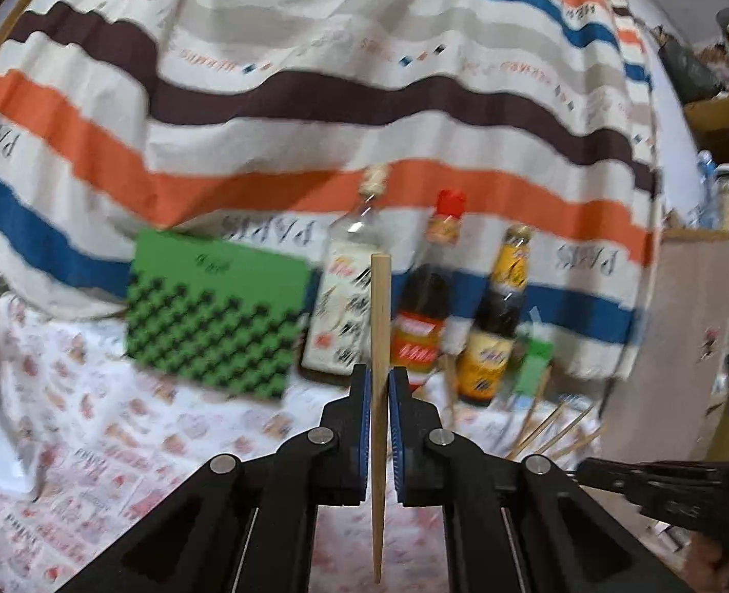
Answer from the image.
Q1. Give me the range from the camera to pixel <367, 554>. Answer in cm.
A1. approximately 25.1 centimeters

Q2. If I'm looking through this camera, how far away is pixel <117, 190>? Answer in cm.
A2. approximately 26.2 centimeters

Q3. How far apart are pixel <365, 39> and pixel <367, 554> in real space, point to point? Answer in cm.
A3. approximately 58.7 centimeters

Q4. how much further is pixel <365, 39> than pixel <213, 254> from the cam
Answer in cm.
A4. approximately 4.0 centimeters

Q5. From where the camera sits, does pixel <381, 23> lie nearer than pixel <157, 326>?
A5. no

